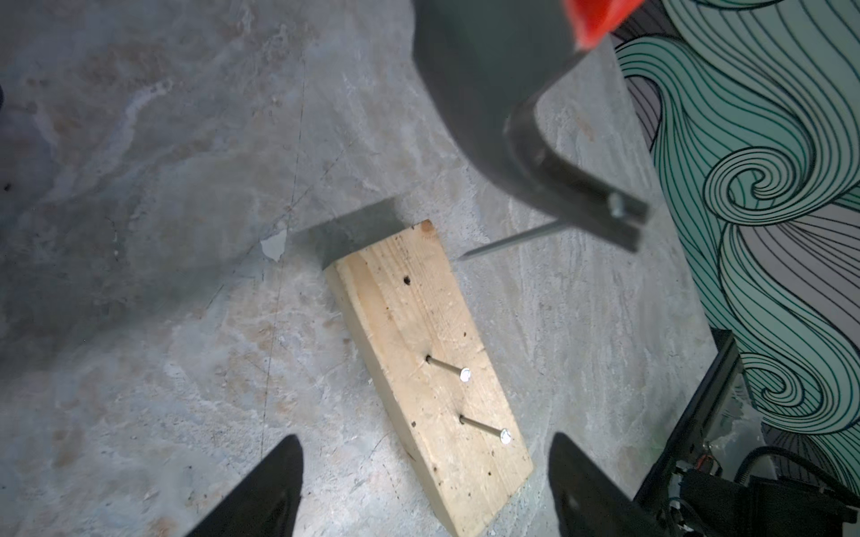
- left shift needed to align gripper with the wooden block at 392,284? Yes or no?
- Yes.
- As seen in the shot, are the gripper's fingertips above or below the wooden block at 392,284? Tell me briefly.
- In the shot, the gripper's fingertips are below the wooden block at 392,284.
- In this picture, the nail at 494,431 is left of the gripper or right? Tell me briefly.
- Right for the nail at 494,431.
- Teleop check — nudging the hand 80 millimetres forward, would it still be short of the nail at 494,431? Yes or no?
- No.
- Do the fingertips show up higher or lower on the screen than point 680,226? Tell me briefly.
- The fingertips are lower in the picture.
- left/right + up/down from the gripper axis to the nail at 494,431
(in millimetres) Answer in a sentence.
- It's 42 millimetres right and 73 millimetres down.
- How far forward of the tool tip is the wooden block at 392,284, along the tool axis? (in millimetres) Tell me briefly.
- Around 112 millimetres to go.
